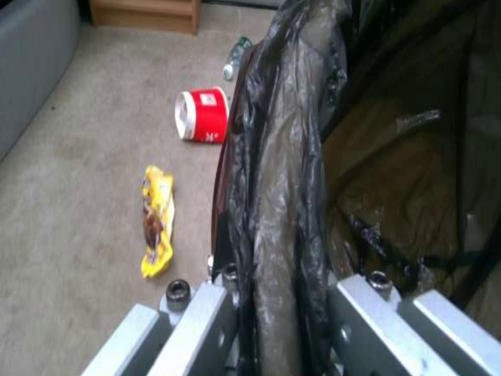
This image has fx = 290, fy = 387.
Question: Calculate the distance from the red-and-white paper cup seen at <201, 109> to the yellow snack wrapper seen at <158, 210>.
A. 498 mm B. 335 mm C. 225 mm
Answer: C

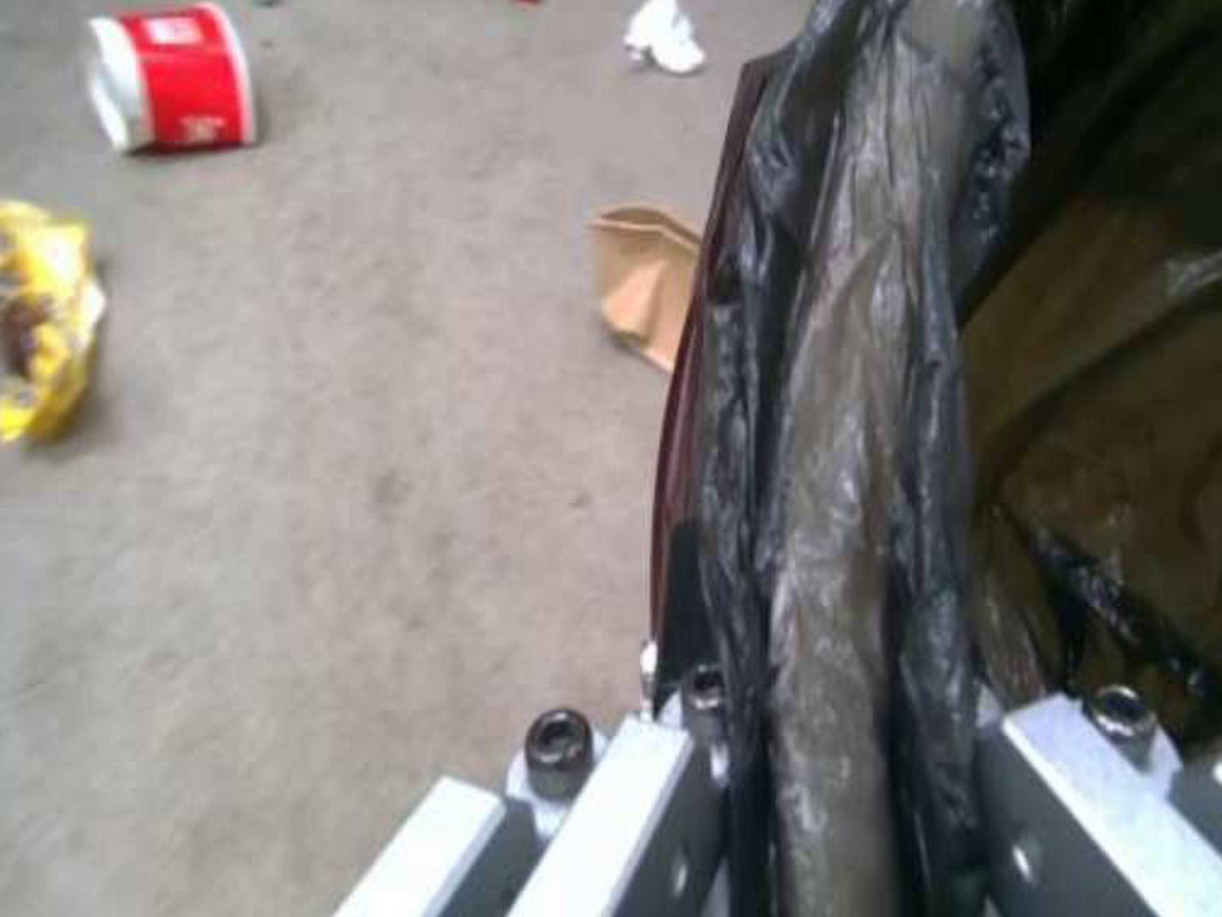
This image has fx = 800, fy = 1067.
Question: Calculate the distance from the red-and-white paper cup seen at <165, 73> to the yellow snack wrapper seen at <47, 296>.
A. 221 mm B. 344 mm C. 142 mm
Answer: A

